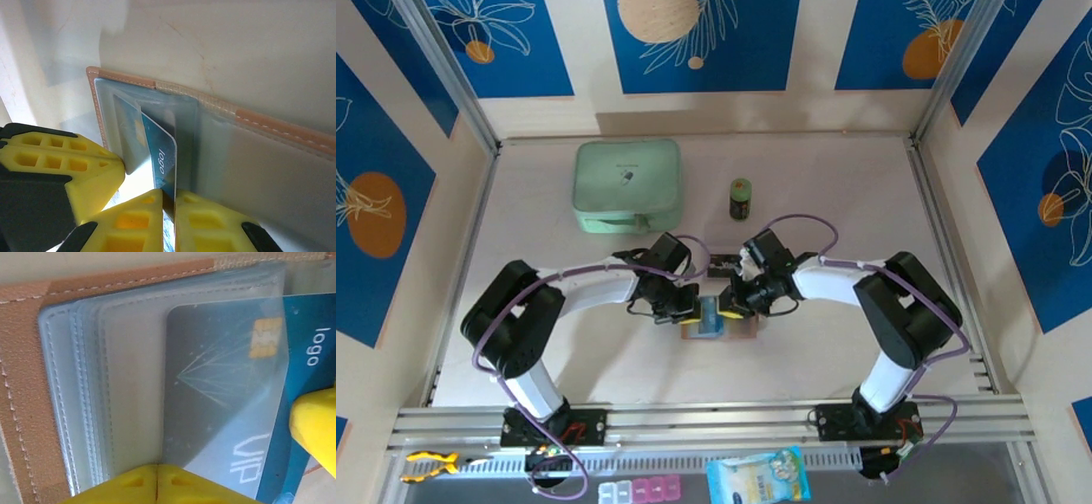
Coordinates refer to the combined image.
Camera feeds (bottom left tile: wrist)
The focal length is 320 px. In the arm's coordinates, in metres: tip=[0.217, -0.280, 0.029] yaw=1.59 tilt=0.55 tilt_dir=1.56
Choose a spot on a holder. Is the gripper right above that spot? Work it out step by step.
Holder: at (5, 379)
Going straight down, the gripper lands at: (136, 454)
Error right in the picture ≈ -0.032 m
Error up in the picture ≈ 0.040 m
Picture right, in the arm's axes = (cos(yaw), sin(yaw)) = (cos(1.59), sin(1.59)) = (-0.019, 1.000)
Picture up, in the arm's axes = (-sin(yaw), cos(yaw)) = (-1.000, -0.019)
Move = error right × picture right + error up × picture up = -0.032 × (-0.019, 1.000) + 0.040 × (-1.000, -0.019) = (-0.039, -0.033) m
Goal = tip + move = (0.217, -0.280) + (-0.039, -0.033) = (0.178, -0.313) m
Length of the move = √((-0.039)² + (-0.033)²) = 0.051 m
Lined up (within 0.02 m)? 0.051 ≥ 0.02, so no
